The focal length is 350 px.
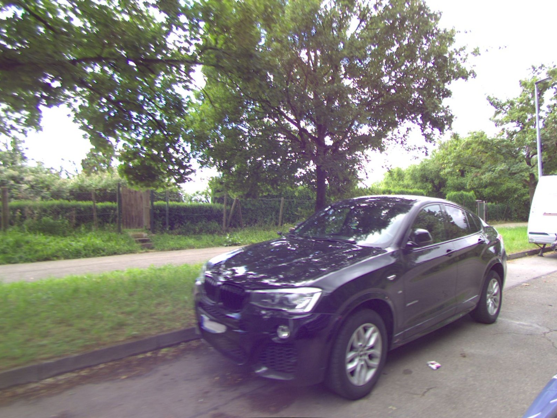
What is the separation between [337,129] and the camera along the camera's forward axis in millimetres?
7779

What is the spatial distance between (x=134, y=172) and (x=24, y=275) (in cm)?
345

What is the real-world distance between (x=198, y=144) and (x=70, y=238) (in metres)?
6.53

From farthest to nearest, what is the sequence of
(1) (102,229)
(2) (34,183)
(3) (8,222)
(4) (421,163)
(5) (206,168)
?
1. (4) (421,163)
2. (2) (34,183)
3. (1) (102,229)
4. (3) (8,222)
5. (5) (206,168)

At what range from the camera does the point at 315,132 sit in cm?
891

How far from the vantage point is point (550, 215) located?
392 inches

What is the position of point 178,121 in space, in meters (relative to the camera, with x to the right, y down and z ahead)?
(-2.28, -1.91, 7.91)

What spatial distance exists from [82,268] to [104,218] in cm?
440

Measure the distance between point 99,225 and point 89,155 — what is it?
491cm

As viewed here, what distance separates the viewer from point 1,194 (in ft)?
34.1

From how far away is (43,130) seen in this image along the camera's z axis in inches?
329

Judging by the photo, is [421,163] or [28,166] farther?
[421,163]

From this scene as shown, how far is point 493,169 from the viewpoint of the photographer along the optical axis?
15.7 metres

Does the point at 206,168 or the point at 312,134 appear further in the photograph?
the point at 312,134

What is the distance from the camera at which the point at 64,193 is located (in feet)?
43.2

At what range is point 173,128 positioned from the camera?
7.51 metres

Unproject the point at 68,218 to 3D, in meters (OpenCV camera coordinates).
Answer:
(-7.13, 0.31, 11.90)

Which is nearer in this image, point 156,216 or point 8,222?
point 8,222

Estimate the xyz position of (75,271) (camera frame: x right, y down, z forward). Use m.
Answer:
(-4.79, 1.42, 8.28)

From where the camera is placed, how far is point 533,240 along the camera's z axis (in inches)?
406

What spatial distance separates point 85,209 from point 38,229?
150cm

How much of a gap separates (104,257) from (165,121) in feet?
16.4

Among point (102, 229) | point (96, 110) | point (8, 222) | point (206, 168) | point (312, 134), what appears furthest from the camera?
point (102, 229)
